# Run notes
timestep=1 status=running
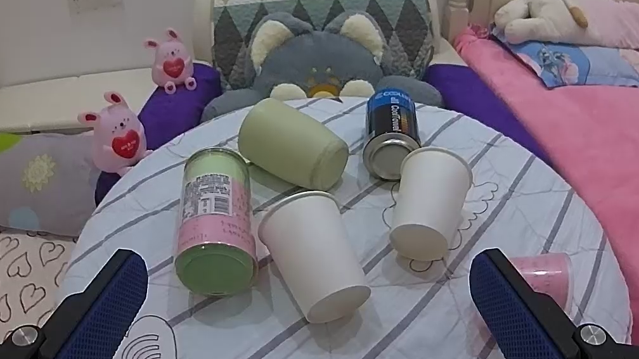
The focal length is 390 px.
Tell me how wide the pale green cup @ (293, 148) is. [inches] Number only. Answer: 2.8
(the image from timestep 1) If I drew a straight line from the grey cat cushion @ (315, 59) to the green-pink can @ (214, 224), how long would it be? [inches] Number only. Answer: 29.5
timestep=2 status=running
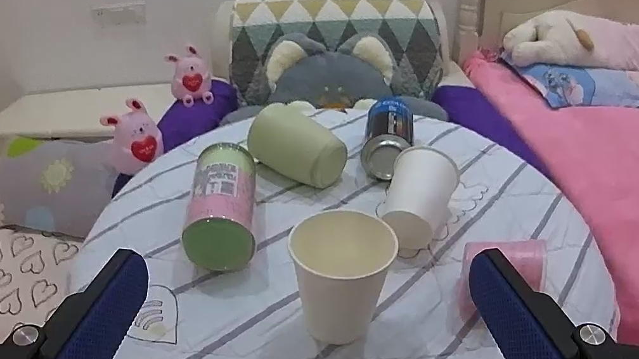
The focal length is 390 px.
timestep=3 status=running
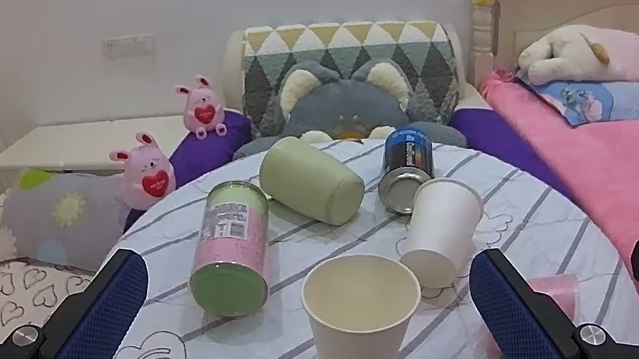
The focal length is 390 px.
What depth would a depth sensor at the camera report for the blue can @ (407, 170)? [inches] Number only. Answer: 15.7
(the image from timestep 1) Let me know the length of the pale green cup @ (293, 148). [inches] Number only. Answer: 4.6
